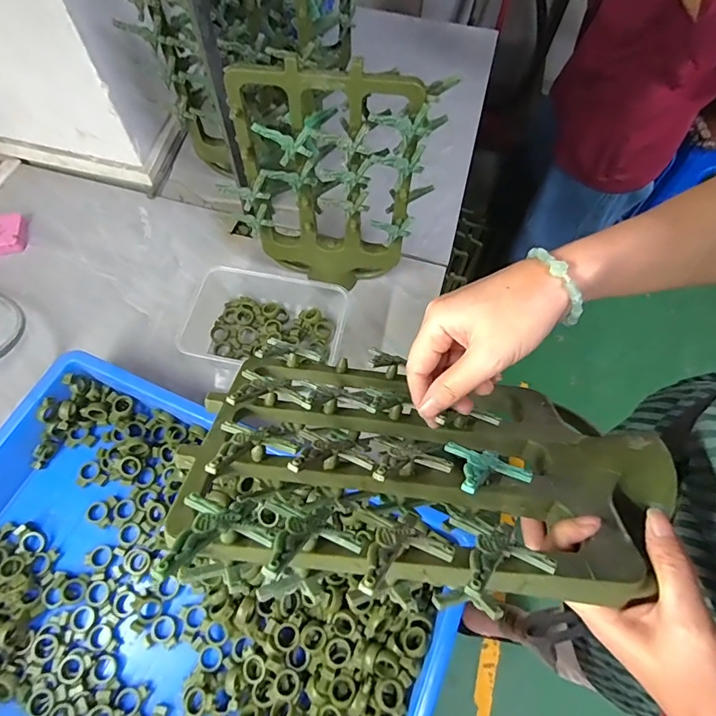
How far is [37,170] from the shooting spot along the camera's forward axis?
833 mm

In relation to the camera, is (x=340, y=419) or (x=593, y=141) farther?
(x=593, y=141)

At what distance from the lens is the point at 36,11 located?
612 mm

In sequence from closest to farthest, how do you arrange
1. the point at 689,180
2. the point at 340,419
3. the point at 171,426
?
the point at 340,419 < the point at 171,426 < the point at 689,180

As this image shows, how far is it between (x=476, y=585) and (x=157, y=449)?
0.50 m

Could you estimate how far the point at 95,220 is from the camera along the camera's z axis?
0.79 metres

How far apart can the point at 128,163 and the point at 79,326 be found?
31.7 cm

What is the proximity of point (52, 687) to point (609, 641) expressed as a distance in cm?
53.8

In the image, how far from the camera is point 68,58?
2.205 ft

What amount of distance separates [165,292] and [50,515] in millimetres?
349

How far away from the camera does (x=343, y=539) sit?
0.25m

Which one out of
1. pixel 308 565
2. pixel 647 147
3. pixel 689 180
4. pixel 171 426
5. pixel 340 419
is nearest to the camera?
pixel 308 565

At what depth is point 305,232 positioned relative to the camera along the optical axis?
0.65 meters

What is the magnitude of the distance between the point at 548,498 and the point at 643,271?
0.16 meters

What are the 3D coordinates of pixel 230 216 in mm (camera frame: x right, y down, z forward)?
(-221, -246, 803)

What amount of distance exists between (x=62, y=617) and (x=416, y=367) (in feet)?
1.65

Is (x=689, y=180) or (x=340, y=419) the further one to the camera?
(x=689, y=180)

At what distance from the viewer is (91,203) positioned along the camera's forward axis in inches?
31.48

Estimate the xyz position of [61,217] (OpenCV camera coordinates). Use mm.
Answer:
(-507, -240, 789)

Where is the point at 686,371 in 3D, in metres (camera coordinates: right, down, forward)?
(1.085, 0.046, 1.522)

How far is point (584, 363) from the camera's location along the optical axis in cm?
157.7

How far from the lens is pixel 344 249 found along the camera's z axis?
0.67m

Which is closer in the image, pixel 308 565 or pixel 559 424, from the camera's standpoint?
pixel 308 565
